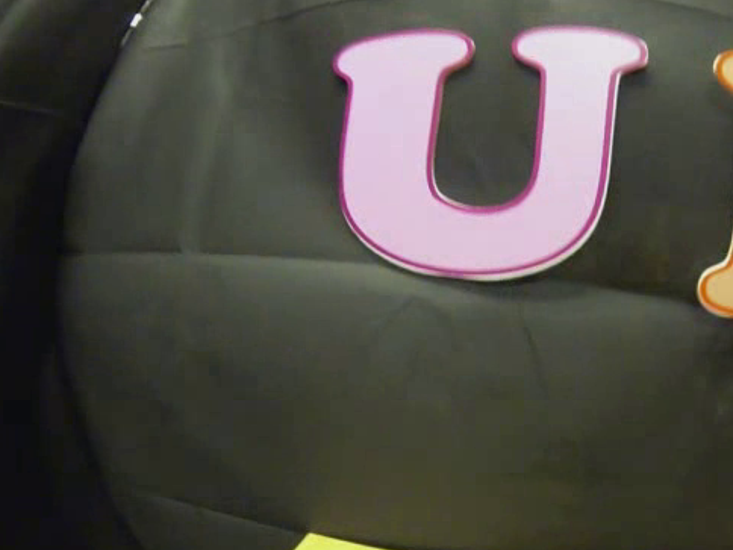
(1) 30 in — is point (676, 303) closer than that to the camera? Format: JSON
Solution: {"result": true}
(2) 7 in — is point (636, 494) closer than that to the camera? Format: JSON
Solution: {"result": false}
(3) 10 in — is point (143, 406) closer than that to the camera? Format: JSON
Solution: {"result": false}
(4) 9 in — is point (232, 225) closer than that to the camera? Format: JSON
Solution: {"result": false}
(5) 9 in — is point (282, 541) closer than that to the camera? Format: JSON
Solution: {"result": false}
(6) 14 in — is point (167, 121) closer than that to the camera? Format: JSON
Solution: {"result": false}
